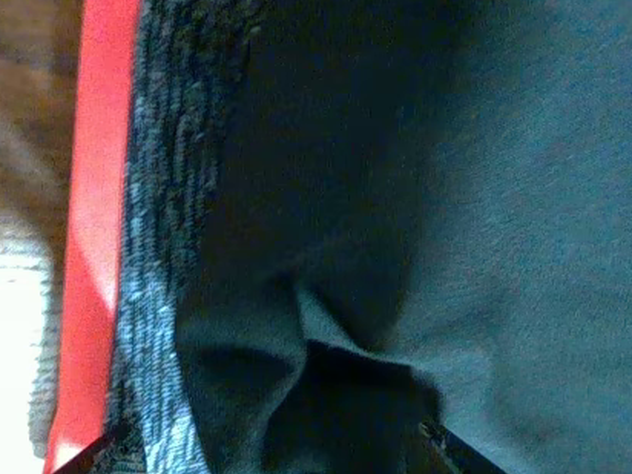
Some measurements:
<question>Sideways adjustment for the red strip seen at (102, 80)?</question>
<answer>Something like 3.1 cm to the left.</answer>
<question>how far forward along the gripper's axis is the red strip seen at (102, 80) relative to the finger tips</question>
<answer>2.6 cm more.</answer>
